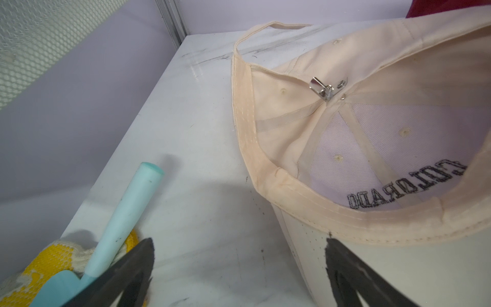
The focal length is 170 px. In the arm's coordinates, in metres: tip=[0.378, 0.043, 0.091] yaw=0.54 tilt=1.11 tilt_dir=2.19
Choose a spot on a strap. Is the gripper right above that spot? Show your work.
Strap: at (275, 24)
Going straight down, the gripper lands at: (254, 262)
Error right in the image ≈ 0.065 m
Error up in the image ≈ 0.400 m
Image right, in the arm's axes = (cos(yaw), sin(yaw)) = (cos(0.54), sin(0.54)) = (0.858, 0.514)
Image up, in the arm's axes = (-sin(yaw), cos(yaw)) = (-0.514, 0.858)
Move = error right × image right + error up × image up = 0.065 × (0.858, 0.514) + 0.400 × (-0.514, 0.858) = (-0.150, 0.377) m
Target = tip + move = (0.378, 0.043) + (-0.150, 0.377) = (0.228, 0.420) m
Distance to move = √((-0.150)² + 0.377²) = 0.406 m
Lined up (within 0.02 m)? 0.406 ≥ 0.02, so no
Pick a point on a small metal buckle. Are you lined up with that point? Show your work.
Small metal buckle: at (326, 91)
Going straight down, the gripper lands at: (254, 262)
Error right in the image ≈ 0.079 m
Error up in the image ≈ 0.120 m
Image right, in the arm's axes = (cos(yaw), sin(yaw)) = (cos(0.54), sin(0.54)) = (0.858, 0.514)
Image up, in the arm's axes = (-sin(yaw), cos(yaw)) = (-0.514, 0.858)
Move = error right × image right + error up × image up = 0.079 × (0.858, 0.514) + 0.120 × (-0.514, 0.858) = (0.006, 0.144) m
Target = tip + move = (0.378, 0.043) + (0.006, 0.144) = (0.384, 0.187) m
Distance to move = √(0.006² + 0.144²) = 0.144 m
Lined up (within 0.02 m)? 0.144 ≥ 0.02, so no
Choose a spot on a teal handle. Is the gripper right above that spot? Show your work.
Teal handle: at (145, 181)
Going straight down, the gripper lands at: (254, 262)
Error right in the image ≈ -0.096 m
Error up in the image ≈ 0.060 m
Image right, in the arm's axes = (cos(yaw), sin(yaw)) = (cos(0.54), sin(0.54)) = (0.858, 0.514)
Image up, in the arm's axes = (-sin(yaw), cos(yaw)) = (-0.514, 0.858)
Move = error right × image right + error up × image up = -0.096 × (0.858, 0.514) + 0.060 × (-0.514, 0.858) = (-0.113, 0.002) m
Target = tip + move = (0.378, 0.043) + (-0.113, 0.002) = (0.265, 0.045) m
Distance to move = √((-0.113)² + 0.002²) = 0.113 m
Lined up (within 0.02 m)? 0.113 ≥ 0.02, so no
